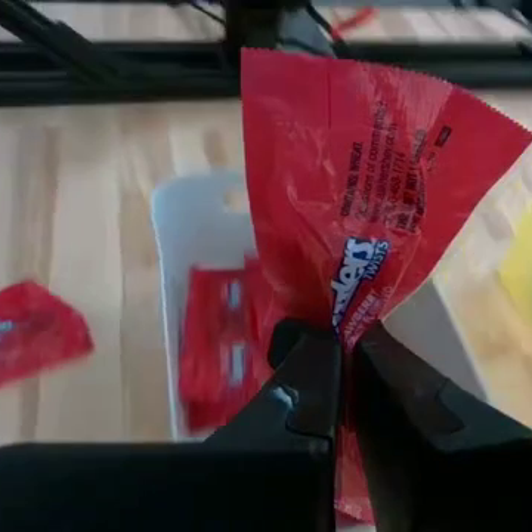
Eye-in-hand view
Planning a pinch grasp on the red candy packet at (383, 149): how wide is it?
Probably around 4.9 cm.

